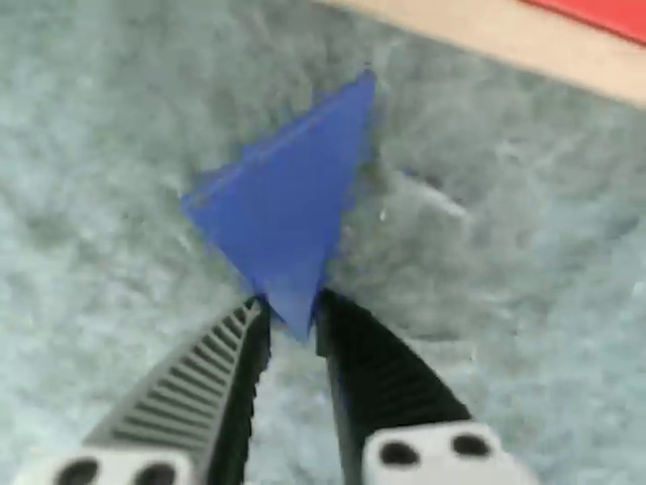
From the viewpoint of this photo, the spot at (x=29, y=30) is 8.5 centimetres away.
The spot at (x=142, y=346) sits 12.1 centimetres from the camera.
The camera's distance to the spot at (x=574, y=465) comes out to 14.9 centimetres.
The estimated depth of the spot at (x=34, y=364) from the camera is 12.1 centimetres.
